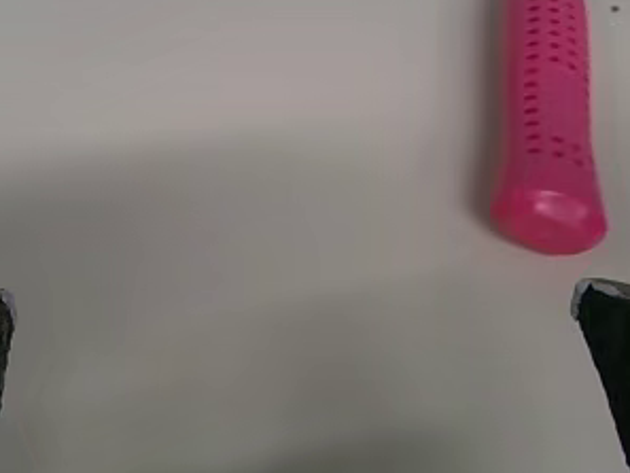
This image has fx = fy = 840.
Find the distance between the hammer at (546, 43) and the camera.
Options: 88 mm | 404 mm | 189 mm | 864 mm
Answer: 189 mm
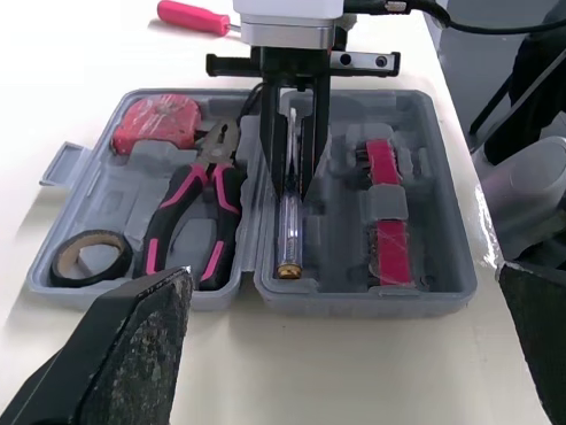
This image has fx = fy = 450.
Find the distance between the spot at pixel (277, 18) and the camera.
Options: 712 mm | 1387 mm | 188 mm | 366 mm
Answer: 188 mm
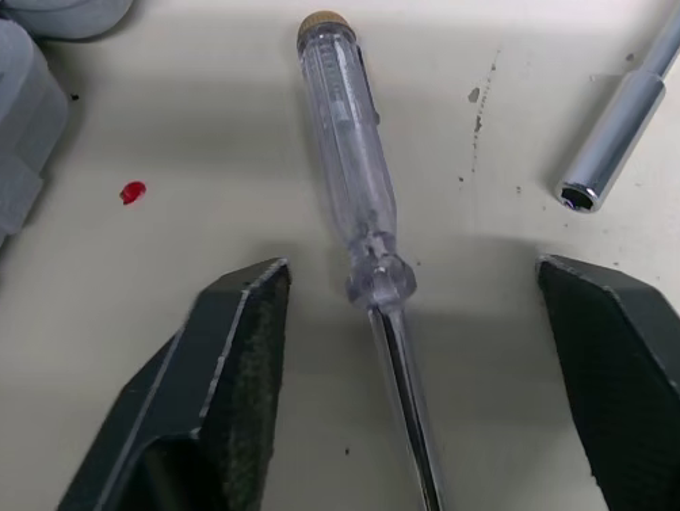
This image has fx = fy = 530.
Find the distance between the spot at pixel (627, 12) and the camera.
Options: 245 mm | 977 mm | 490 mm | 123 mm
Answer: 123 mm
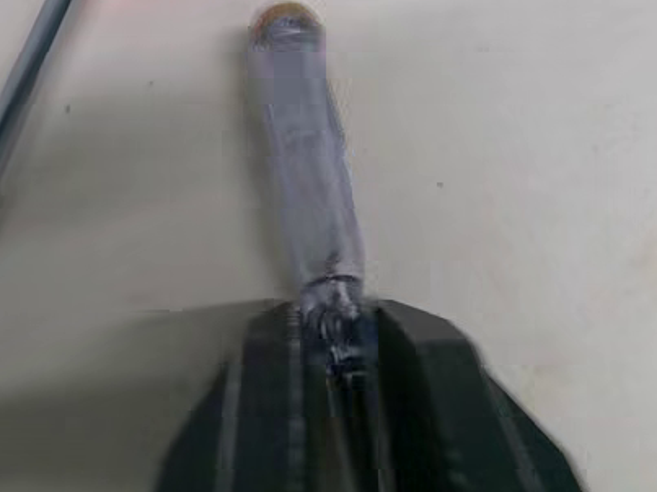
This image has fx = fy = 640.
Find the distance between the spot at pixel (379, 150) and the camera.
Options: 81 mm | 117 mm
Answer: 117 mm
